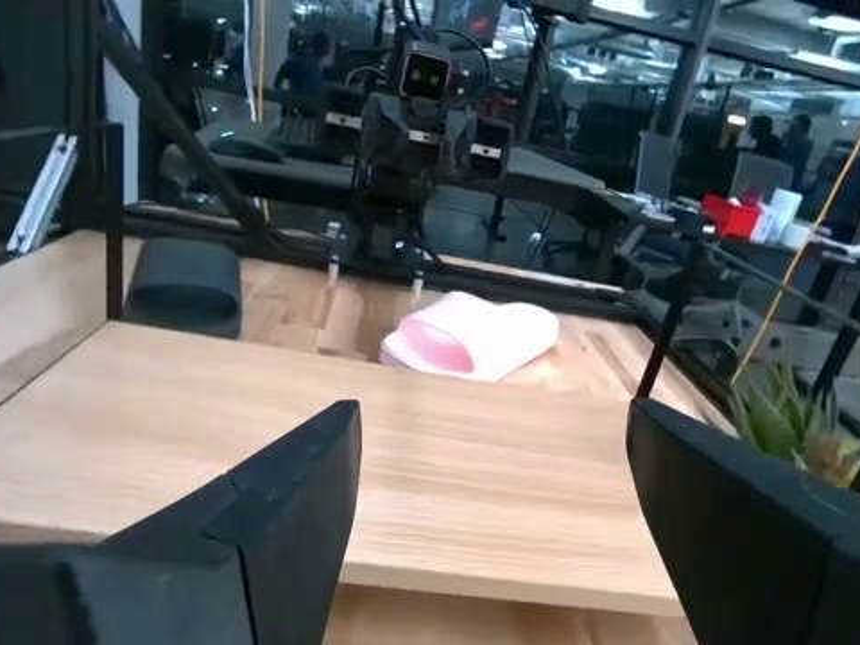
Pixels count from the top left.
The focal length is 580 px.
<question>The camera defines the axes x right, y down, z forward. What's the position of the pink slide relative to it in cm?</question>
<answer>[1.9, 1.4, 51.5]</answer>
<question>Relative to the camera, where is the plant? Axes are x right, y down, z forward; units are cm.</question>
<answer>[20.8, 6.0, 35.8]</answer>
